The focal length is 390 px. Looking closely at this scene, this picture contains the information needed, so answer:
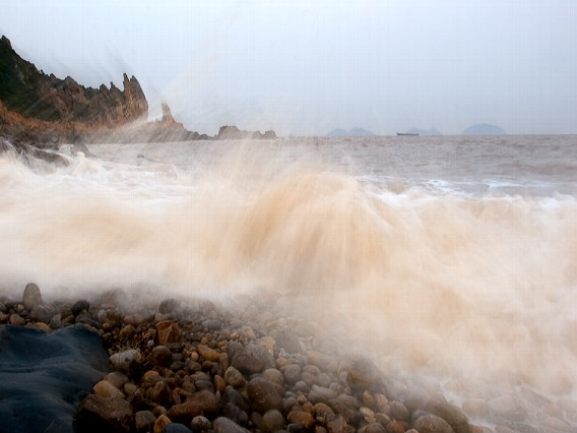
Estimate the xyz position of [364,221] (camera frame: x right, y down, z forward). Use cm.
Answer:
(78, 5, 406)

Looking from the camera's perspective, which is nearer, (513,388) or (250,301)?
(513,388)

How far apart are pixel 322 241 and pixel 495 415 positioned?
2.14 meters

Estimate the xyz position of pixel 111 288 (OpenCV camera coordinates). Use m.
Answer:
(-1.43, 0.58, 3.14)

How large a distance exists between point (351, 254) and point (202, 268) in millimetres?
1409

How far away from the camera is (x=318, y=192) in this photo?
4.50 m

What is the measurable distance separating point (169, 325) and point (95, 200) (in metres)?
3.18

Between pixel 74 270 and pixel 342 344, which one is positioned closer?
pixel 342 344

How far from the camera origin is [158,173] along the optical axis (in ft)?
42.9

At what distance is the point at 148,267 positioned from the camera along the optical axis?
3537 mm

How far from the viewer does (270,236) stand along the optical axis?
4.24 m

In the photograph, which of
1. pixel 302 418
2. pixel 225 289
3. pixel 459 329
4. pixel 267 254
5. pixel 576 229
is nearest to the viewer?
pixel 302 418

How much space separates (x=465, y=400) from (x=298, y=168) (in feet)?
12.8

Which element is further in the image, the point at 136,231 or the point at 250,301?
the point at 136,231

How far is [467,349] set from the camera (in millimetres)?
2583

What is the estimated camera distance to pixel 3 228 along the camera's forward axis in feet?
13.7

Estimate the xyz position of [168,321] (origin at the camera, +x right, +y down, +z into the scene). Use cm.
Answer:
(-76, 66, 247)

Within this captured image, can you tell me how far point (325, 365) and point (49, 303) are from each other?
79.1 inches

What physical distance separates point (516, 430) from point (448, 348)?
2.21 ft

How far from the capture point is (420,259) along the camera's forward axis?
372cm

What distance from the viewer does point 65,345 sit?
6.99ft

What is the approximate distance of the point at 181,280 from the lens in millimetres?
3394

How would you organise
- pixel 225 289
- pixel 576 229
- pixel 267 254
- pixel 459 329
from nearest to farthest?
1. pixel 459 329
2. pixel 225 289
3. pixel 267 254
4. pixel 576 229
